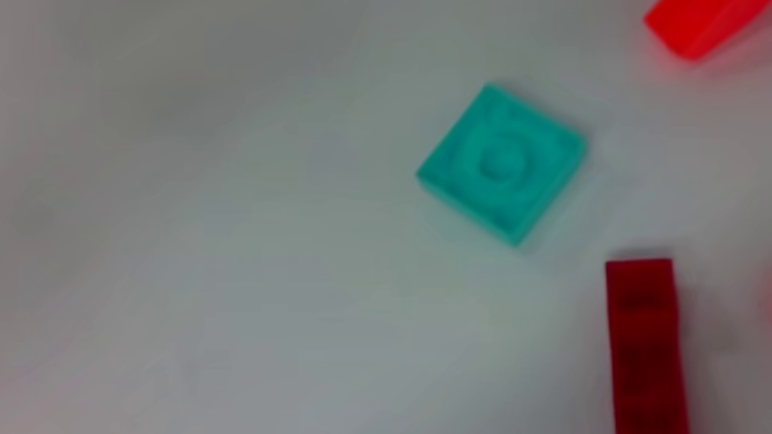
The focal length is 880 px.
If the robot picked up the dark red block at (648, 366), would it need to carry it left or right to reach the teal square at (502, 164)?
left

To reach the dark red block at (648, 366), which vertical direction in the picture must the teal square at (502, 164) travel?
down

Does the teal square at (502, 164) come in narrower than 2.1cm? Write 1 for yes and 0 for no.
0

